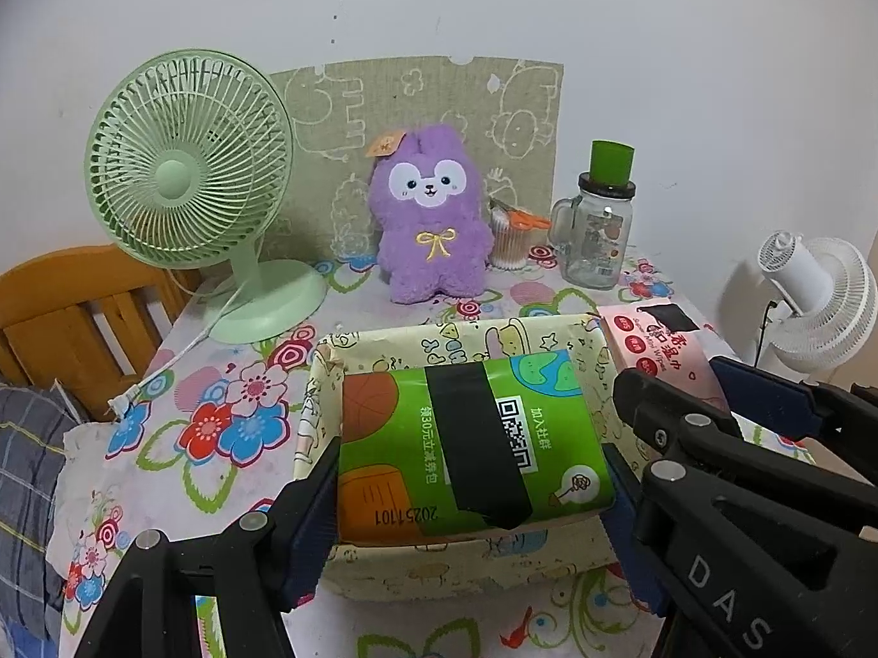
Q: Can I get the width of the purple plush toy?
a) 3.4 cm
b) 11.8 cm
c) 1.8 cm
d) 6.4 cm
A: b
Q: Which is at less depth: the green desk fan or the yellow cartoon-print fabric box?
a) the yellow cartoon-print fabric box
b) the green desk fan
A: a
